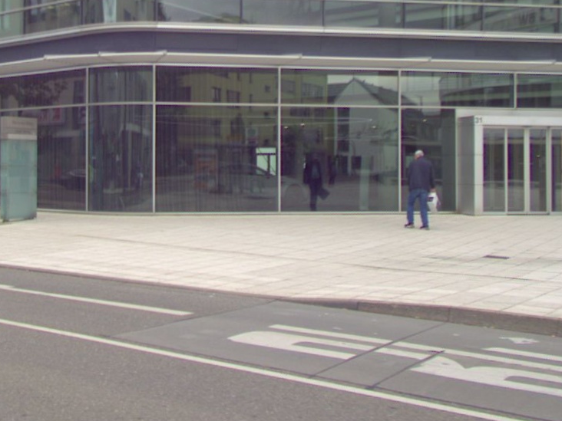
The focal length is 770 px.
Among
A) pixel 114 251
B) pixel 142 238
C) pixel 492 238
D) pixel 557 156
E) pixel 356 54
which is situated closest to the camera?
pixel 114 251

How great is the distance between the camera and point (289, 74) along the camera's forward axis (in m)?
23.6

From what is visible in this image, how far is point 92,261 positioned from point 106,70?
9.61m

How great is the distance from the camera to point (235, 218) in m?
21.4

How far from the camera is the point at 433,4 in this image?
23.1 m

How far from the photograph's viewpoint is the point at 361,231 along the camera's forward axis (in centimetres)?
1888

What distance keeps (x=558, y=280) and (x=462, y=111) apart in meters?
12.3

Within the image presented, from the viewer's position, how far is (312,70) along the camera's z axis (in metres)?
22.9

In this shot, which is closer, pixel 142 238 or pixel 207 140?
pixel 142 238

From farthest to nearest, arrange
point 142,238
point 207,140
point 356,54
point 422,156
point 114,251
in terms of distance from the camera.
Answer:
point 207,140 > point 356,54 > point 422,156 > point 142,238 > point 114,251

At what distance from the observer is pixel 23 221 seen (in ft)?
64.7

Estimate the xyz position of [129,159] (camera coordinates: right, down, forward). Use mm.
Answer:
(-4173, -1356, 20966)

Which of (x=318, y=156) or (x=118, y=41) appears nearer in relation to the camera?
(x=118, y=41)

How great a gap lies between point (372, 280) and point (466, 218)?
1200 cm

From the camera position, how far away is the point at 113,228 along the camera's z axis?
18171 millimetres

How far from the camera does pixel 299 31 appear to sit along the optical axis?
21.7m

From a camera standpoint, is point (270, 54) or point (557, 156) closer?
point (270, 54)

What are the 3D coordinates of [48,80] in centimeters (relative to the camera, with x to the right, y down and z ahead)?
(-742, -407, 2370)

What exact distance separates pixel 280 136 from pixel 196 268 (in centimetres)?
1029

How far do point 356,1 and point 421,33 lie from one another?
2093mm

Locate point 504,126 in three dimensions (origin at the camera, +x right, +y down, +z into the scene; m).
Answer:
(6.14, -2.37, 23.52)

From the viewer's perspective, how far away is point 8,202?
19.0m

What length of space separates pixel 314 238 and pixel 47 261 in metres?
6.55
